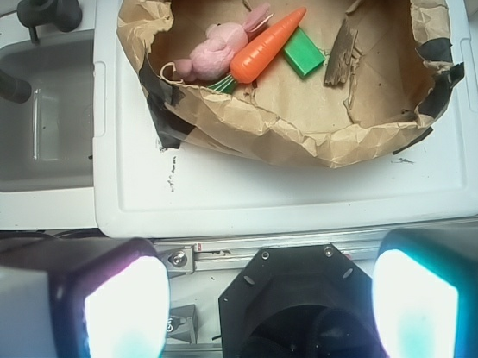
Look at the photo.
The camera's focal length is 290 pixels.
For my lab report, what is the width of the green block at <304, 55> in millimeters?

Close to 41 millimeters.

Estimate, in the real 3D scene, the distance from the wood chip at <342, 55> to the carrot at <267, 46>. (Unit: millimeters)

It comes to 75 millimeters.

